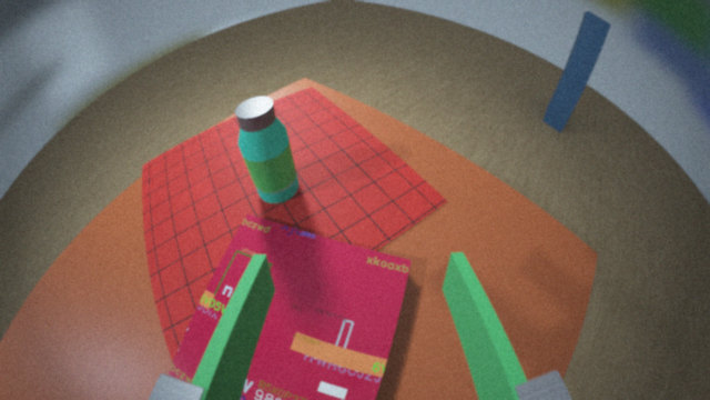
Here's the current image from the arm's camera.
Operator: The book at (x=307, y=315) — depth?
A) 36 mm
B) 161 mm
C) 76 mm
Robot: B
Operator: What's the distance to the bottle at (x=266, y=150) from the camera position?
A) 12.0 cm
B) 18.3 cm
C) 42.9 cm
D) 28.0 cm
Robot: B
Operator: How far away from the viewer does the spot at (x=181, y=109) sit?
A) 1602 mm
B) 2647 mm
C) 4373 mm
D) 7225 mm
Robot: A
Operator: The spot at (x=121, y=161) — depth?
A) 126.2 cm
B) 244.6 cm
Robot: A
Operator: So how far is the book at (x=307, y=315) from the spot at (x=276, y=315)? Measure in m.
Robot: 0.022 m
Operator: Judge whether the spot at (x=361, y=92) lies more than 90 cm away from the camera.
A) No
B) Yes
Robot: B
